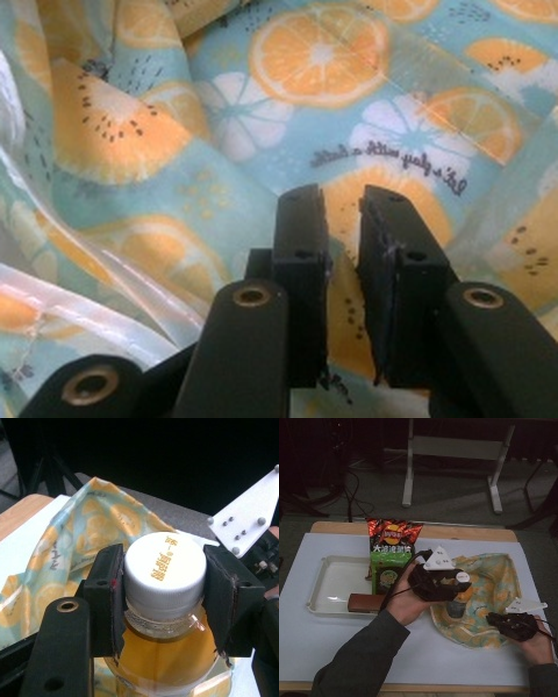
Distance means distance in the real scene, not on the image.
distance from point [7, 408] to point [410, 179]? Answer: That's roughly 122 millimetres.
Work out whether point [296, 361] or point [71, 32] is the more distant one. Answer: Point [71, 32], I'd say.
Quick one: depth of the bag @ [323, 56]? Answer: It's about 175 millimetres away.
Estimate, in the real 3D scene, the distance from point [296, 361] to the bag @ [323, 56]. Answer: 128 millimetres
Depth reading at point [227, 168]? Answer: 105 millimetres, roughly.
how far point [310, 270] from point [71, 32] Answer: Close to 100 millimetres.
